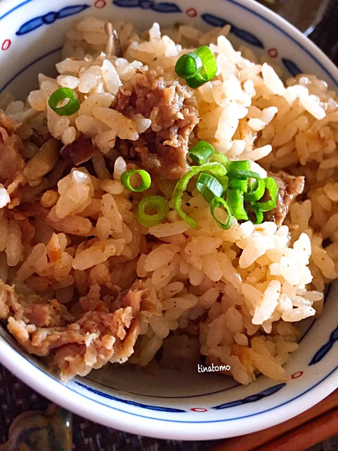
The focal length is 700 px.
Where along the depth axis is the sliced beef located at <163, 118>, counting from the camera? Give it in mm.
174
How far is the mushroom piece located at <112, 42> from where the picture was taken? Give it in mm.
196
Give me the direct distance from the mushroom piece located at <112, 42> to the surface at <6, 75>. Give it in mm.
31
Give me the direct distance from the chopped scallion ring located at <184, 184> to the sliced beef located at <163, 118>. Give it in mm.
17
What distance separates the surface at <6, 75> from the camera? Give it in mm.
190
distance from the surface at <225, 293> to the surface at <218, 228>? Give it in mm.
18
